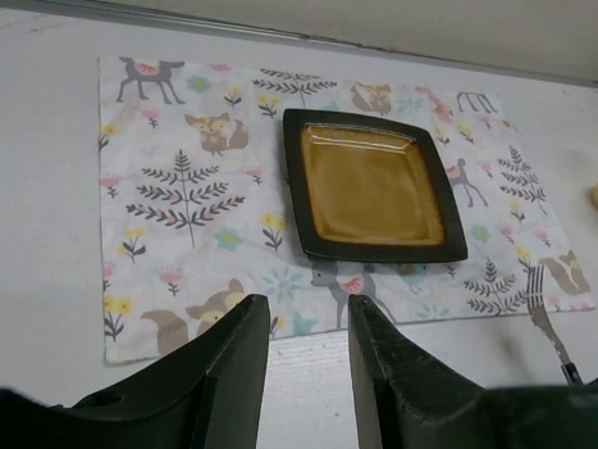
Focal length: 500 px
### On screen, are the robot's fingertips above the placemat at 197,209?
No.

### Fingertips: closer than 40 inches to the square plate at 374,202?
yes

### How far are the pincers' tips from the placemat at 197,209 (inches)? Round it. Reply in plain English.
From the fingertips, the distance to the placemat at 197,209 comes to 15 inches.

